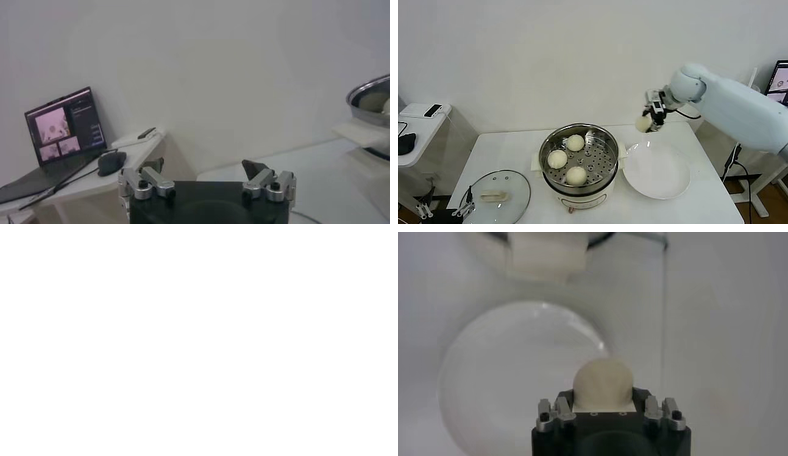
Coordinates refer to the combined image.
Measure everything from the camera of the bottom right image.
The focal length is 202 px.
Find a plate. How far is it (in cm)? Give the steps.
Pixel: (508, 378)
Edges: (458, 444), (561, 307)
Size in pixels = √((561 − 458)² + (444 − 307)²) = 171 px
Real size ≈ 30.6 cm
Depth = focal length × real size ÷ size in pixels = 202 × 30.6 ÷ 171 = 36.1 cm
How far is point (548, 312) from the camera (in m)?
0.39
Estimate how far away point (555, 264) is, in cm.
22.3
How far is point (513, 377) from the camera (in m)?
0.39
